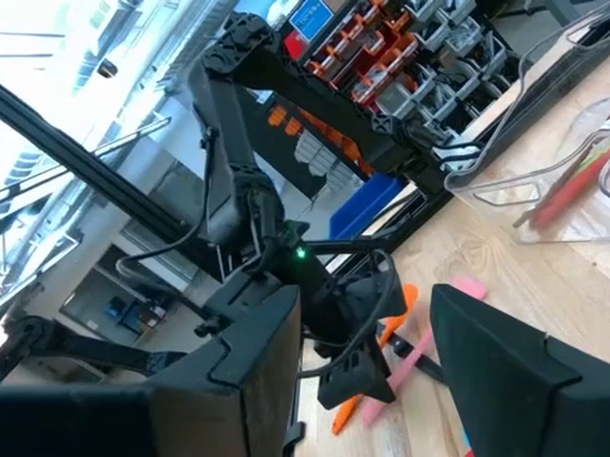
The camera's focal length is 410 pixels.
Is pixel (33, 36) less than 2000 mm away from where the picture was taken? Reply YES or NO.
NO
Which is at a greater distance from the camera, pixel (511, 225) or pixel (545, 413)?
Pixel (511, 225)
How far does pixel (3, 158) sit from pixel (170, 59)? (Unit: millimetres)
1944 mm
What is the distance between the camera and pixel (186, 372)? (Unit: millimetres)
62 mm
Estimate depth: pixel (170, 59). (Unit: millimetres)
4630 mm
